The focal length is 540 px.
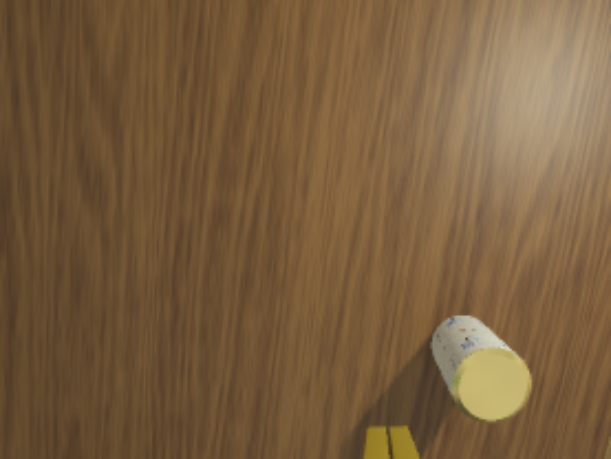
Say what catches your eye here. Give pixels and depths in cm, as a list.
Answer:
- can [479, 369]: 32.9 cm

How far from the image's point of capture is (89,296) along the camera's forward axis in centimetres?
50.3

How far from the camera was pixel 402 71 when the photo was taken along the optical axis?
0.47m

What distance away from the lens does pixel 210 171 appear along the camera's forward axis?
0.49 meters

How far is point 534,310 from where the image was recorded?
45.3 centimetres
